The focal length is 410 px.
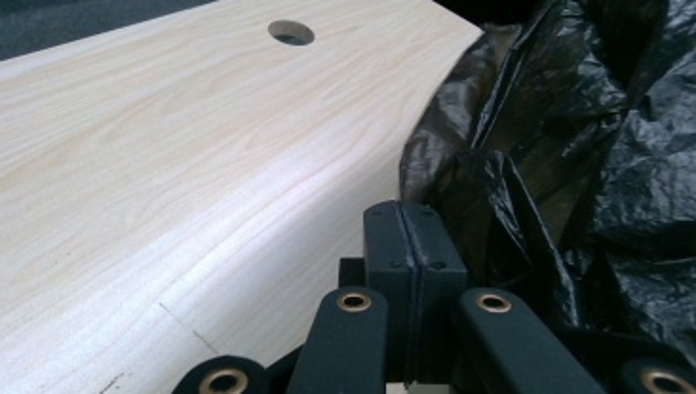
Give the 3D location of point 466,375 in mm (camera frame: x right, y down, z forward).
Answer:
(21, 32, 72)

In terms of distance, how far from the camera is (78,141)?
29.7 centimetres

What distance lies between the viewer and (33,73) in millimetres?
329

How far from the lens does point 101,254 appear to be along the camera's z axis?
0.247m

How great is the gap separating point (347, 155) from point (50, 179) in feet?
0.684

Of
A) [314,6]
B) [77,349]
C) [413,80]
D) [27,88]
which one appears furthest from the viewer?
[314,6]

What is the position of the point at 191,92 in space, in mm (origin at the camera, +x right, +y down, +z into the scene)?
(-133, -89, 356)

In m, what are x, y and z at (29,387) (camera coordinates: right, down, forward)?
(-0.151, 0.091, 0.198)

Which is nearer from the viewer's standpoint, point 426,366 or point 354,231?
point 426,366

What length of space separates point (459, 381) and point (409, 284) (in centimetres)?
2.0

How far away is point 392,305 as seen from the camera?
0.081m

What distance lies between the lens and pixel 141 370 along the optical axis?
21.2 centimetres

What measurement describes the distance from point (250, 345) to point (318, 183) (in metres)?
0.134

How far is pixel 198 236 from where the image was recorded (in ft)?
0.881

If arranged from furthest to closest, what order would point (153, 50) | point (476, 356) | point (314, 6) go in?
point (314, 6)
point (153, 50)
point (476, 356)

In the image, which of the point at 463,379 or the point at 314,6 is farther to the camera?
the point at 314,6

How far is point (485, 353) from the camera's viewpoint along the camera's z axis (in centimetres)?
6.0

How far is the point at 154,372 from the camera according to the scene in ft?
0.698

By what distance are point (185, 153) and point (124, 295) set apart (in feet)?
0.384

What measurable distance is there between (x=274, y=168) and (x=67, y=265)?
0.147 metres

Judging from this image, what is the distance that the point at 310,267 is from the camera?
27.3 cm

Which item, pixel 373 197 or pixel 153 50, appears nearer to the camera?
pixel 373 197

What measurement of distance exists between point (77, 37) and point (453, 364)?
65.05 inches
